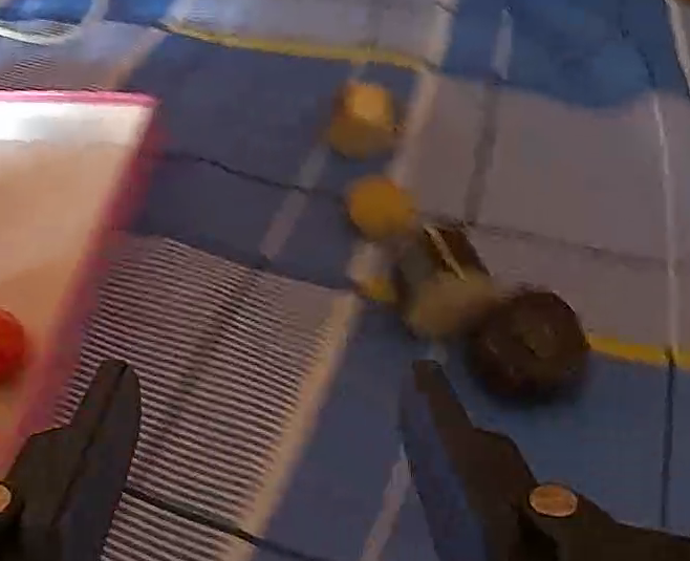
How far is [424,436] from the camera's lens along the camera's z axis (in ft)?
0.335

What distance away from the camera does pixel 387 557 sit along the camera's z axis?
0.185 metres

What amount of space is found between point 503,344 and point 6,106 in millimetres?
264

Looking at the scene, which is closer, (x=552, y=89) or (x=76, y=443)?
(x=76, y=443)

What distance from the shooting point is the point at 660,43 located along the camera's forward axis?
1.165 feet

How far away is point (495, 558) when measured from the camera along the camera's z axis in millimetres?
73

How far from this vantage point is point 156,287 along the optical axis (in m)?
0.251

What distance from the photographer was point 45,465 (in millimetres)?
81

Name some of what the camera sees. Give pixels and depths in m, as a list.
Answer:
- dark round fruit (526, 342): 0.214 m
- pink-rimmed tray (115, 195): 0.245 m

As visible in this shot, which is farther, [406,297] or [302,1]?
[302,1]

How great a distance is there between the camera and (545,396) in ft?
0.721

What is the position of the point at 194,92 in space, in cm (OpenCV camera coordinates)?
(-8.2, -10.3, 33.7)

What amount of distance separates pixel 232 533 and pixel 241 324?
8.2 centimetres

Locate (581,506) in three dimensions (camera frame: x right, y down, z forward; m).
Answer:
(0.032, 0.031, 0.080)

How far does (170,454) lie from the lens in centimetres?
20.6

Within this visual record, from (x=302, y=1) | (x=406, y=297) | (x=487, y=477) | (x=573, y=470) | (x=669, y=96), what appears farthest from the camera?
(x=302, y=1)

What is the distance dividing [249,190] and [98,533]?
0.725ft

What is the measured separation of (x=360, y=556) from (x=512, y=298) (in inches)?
4.04
